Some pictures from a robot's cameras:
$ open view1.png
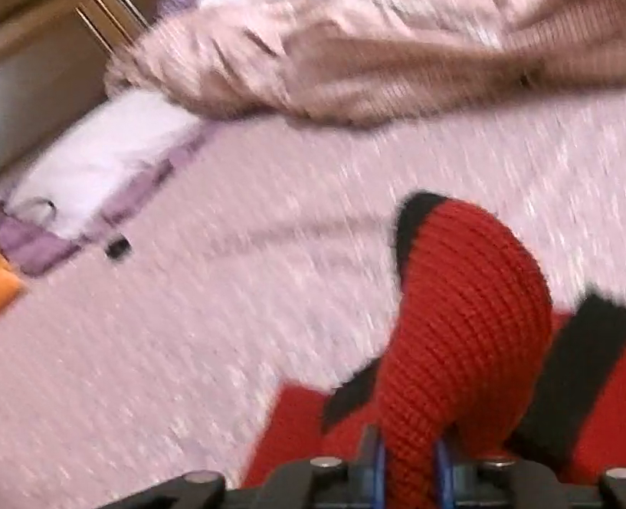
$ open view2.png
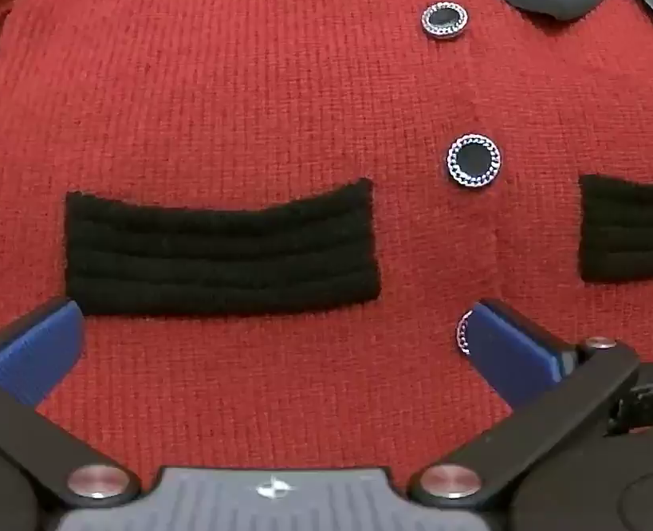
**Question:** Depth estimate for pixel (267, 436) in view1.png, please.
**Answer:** It's 305 mm away.

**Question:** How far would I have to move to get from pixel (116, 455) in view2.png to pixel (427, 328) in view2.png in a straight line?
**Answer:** About 124 mm apart.

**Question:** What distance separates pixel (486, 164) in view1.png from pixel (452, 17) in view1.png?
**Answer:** Roughly 201 mm in a straight line.

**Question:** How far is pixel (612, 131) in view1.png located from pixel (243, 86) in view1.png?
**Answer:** roughly 549 mm

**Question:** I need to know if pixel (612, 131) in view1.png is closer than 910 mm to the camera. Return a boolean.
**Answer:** True

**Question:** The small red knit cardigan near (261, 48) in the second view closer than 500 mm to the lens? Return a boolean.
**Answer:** True

